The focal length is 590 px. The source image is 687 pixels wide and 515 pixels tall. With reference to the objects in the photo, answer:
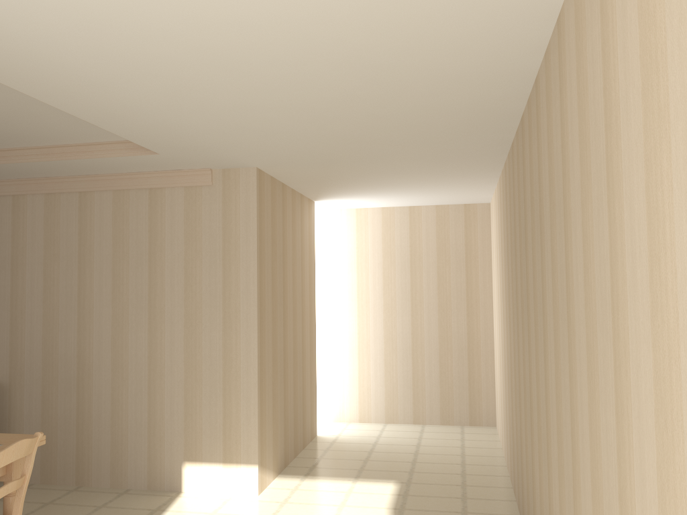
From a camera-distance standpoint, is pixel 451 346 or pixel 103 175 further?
pixel 451 346

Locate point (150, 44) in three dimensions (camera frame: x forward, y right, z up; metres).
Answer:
(2.30, -0.75, 0.82)

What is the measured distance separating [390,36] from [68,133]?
8.60ft

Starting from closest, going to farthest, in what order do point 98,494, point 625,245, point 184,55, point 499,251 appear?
1. point 625,245
2. point 184,55
3. point 98,494
4. point 499,251

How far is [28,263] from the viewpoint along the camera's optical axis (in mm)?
4944

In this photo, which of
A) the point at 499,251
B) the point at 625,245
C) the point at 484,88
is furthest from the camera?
the point at 499,251

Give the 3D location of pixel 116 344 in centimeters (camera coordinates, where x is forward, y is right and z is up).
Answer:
(475, -181, -69)

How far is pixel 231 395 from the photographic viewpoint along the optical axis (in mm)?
4548

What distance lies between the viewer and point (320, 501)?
435 cm

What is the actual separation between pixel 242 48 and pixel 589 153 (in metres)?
1.39

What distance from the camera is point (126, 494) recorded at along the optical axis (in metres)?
4.55

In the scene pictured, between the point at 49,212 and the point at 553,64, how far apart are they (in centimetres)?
422

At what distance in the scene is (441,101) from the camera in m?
3.05

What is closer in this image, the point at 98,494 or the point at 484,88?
the point at 484,88

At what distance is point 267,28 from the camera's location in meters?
2.18

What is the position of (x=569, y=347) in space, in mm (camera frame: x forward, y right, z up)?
(2039, 776, -307)

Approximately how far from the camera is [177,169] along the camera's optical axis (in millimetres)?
4675

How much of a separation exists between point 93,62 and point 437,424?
5437 millimetres

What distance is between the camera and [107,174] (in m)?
4.80

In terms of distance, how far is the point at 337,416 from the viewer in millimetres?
6926

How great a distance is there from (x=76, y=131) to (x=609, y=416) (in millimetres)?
3611

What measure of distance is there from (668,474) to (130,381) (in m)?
4.32

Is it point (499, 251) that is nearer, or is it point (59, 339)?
point (59, 339)
